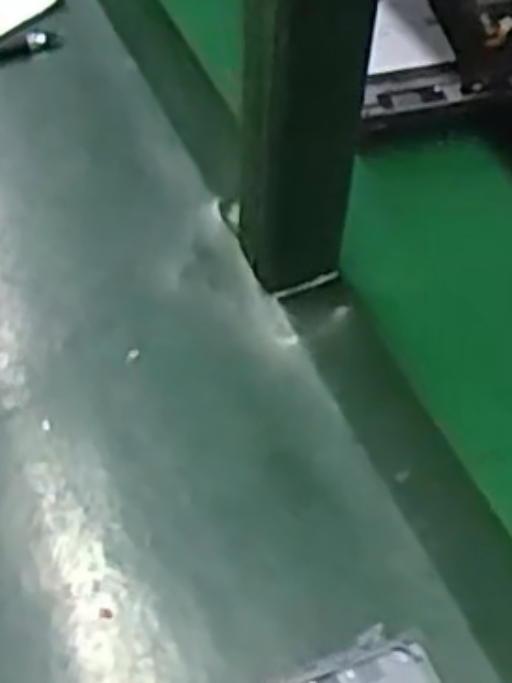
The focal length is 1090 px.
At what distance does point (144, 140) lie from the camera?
706 millimetres

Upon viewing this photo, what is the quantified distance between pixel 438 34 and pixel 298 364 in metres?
0.280

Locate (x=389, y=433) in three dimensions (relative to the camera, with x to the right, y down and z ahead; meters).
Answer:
(0.066, 0.046, 0.553)

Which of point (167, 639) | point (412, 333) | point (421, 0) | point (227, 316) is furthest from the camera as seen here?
point (421, 0)

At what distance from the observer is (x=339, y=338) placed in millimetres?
580

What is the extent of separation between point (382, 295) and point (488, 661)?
254 mm

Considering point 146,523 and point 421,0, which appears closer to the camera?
point 146,523

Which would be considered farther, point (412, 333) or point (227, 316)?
point (412, 333)

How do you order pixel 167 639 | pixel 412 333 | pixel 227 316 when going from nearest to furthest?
pixel 167 639 → pixel 227 316 → pixel 412 333

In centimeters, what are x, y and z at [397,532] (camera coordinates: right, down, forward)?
(6.4, 8.8, 51.3)

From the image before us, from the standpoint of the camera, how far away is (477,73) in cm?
69.3

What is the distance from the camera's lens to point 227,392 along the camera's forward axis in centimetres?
57.2

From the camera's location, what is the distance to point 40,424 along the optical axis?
559 millimetres

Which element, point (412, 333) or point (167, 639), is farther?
point (412, 333)

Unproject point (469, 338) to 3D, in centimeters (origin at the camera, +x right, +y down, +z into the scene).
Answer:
(12.3, -0.2, 65.0)

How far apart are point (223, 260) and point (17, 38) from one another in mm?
267

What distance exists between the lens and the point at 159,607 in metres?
0.506

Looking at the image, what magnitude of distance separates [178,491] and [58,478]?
2.39 inches

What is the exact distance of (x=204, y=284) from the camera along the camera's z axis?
61.3 centimetres

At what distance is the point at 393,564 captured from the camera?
503mm

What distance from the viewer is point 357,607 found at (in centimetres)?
49.3

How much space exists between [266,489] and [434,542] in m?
0.084

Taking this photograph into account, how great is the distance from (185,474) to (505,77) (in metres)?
0.330
